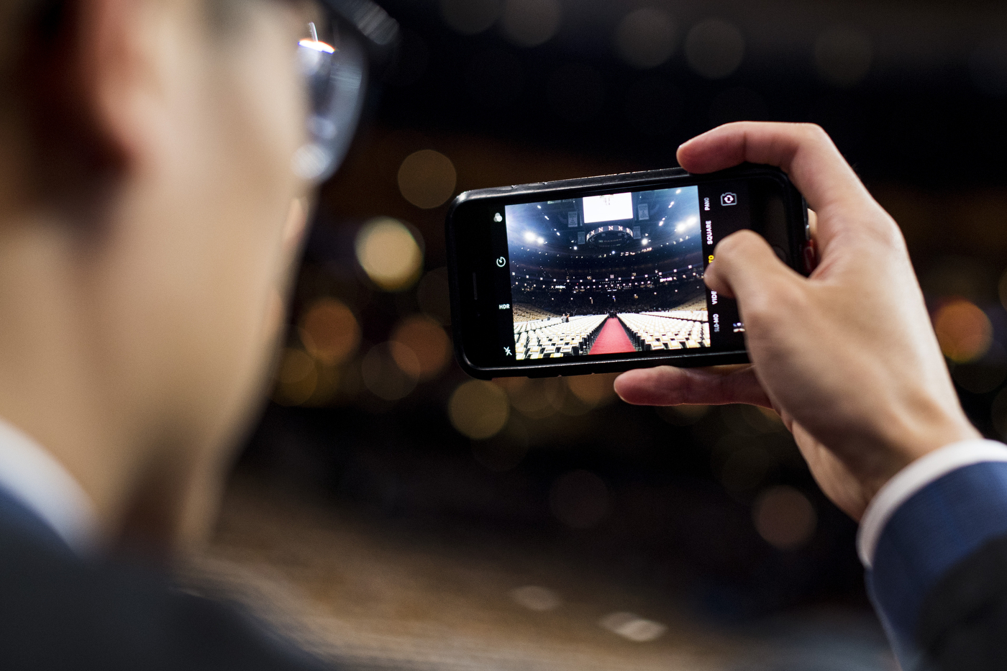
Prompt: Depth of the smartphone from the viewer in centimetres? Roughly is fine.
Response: 27

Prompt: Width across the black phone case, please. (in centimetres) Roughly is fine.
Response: 7

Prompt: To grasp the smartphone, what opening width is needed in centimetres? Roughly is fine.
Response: 7

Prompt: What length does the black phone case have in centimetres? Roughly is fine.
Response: 14

